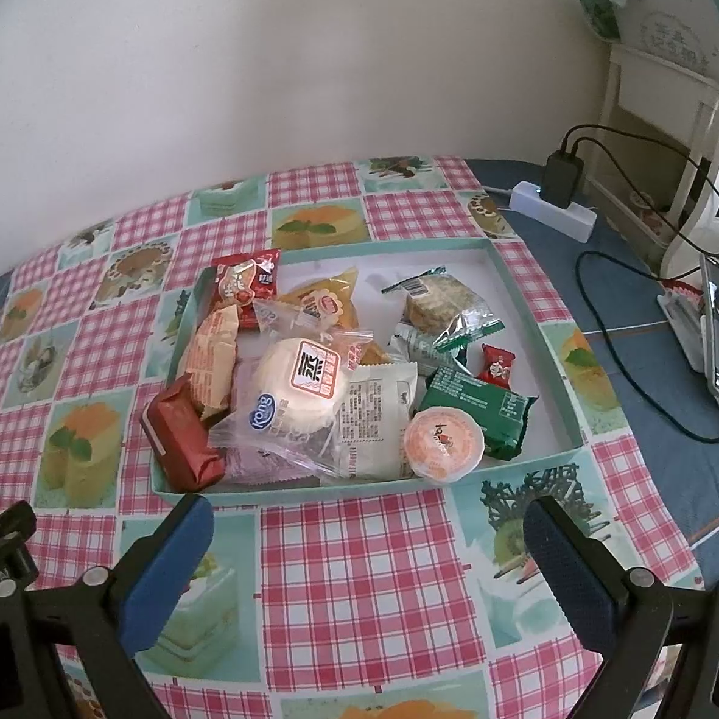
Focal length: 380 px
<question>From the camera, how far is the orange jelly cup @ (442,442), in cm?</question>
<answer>21.6 centimeters.</answer>
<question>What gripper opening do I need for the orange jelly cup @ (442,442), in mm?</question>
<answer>48 millimeters.</answer>
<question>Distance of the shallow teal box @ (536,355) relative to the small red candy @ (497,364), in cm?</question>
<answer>4.2 centimeters.</answer>
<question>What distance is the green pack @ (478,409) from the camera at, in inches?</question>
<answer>9.4 inches.</answer>
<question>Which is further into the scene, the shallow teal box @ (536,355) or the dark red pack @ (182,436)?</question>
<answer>The shallow teal box.</answer>
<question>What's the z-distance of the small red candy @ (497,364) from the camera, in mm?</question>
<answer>271 millimeters.</answer>
